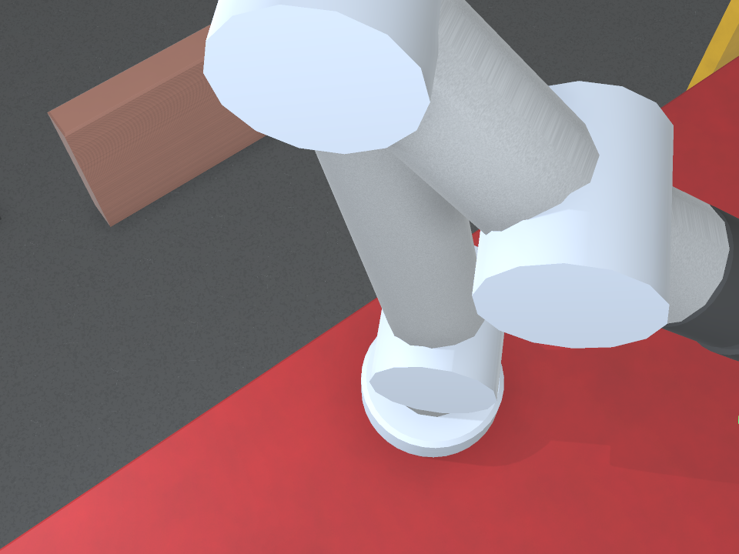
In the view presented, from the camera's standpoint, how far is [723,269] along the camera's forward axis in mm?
449

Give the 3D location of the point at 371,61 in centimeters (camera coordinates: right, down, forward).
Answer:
(0.1, -7.8, 33.6)

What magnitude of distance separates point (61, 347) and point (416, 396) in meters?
1.311

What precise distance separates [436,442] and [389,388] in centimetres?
10.0

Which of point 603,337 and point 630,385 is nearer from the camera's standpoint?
point 603,337

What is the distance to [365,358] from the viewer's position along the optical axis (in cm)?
75.7

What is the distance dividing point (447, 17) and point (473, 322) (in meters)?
0.275

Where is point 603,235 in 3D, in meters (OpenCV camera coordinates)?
(0.098, -0.018, 0.390)

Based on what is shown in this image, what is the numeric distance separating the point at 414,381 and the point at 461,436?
0.121m

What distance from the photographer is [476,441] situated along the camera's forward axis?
75.2 cm

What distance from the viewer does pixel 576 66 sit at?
2106 mm

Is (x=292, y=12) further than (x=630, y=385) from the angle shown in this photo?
No

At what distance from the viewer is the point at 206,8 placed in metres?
2.181

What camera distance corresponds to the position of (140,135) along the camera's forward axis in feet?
5.748

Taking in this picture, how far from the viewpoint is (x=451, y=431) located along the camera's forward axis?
72.7 centimetres

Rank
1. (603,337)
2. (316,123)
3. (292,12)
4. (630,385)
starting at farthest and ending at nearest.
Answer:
1. (630,385)
2. (603,337)
3. (316,123)
4. (292,12)

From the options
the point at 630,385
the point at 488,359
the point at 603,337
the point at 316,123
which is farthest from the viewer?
the point at 630,385

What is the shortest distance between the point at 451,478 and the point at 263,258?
1.192m

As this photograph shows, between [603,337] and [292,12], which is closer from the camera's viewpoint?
[292,12]

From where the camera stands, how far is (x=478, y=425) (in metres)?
0.729

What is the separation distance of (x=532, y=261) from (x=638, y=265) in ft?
0.146

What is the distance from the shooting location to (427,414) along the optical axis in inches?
28.73

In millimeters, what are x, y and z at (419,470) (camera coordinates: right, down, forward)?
(40, 156, 748)
